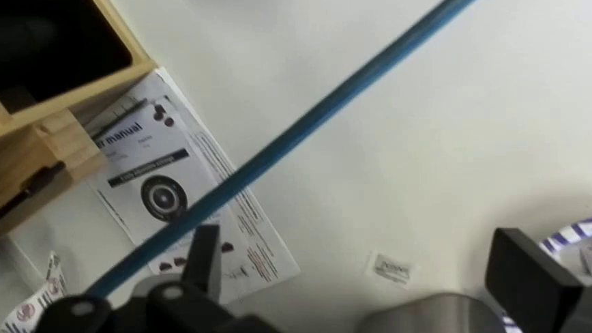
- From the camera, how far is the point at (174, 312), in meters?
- Around 0.104 m.
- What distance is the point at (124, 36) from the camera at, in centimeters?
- Around 37.3 cm.
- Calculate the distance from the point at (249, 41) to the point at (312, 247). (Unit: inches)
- Around 6.7 in.
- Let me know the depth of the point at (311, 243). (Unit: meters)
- Around 0.410 m.
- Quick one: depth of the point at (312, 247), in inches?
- Around 16.2 in.
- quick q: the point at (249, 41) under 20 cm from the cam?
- No.
